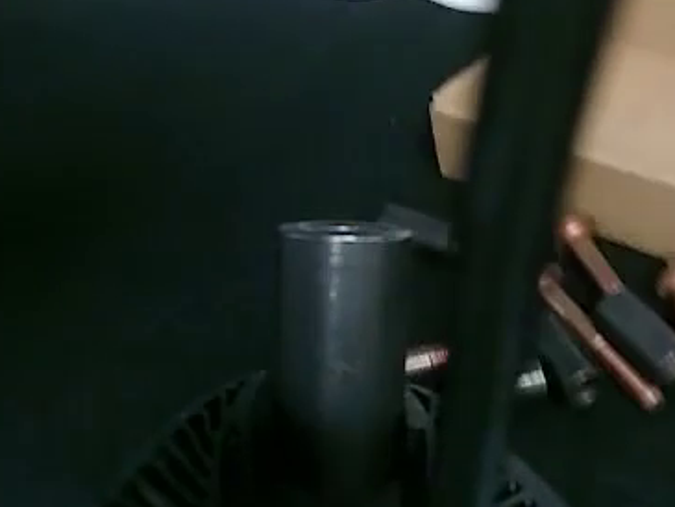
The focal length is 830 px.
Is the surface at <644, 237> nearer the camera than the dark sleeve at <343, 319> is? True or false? False.
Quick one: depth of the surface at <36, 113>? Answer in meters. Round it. 0.48 m.
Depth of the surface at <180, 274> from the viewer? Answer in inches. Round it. 14 in.
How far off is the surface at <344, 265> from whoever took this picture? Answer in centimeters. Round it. 12 cm.
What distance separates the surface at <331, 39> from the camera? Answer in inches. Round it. 19 in.
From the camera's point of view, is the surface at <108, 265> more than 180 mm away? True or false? True.
